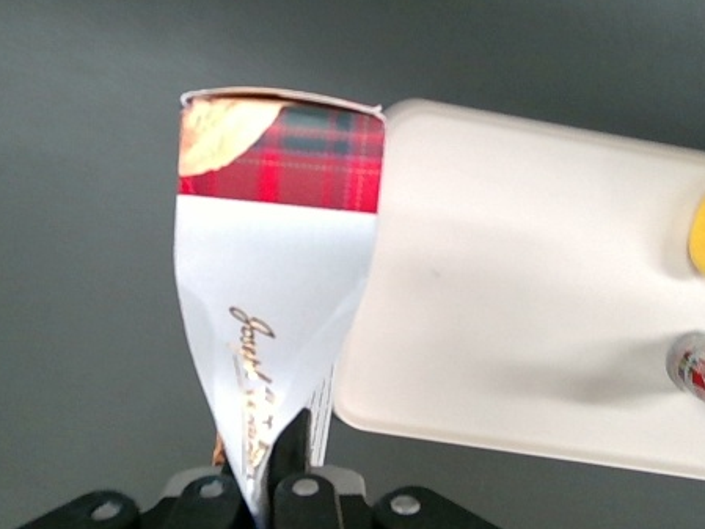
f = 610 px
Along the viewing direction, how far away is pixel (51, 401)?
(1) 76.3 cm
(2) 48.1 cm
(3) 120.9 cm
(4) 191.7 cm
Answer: 2
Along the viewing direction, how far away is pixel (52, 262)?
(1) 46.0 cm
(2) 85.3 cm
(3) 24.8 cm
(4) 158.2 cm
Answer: 1
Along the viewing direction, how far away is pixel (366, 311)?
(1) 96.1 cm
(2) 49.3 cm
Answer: 2
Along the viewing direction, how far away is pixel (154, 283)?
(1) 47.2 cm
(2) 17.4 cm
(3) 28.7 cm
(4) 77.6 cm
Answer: 1
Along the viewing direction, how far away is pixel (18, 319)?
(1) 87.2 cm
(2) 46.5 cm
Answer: 2
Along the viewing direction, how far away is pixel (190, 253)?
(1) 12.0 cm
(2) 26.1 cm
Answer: 1
